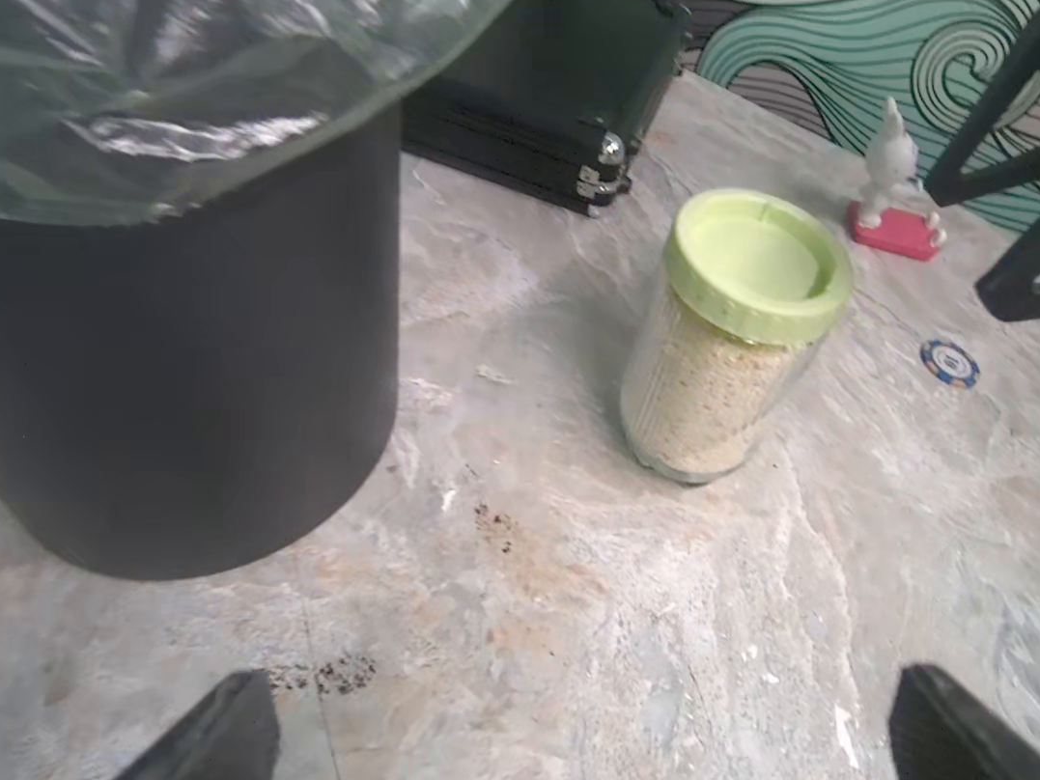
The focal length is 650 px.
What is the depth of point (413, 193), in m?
0.494
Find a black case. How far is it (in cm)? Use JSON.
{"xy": [539, 109], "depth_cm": 48.1}
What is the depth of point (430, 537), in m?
0.316
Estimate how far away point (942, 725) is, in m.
0.079
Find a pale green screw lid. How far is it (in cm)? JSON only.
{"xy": [758, 266], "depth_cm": 28.3}
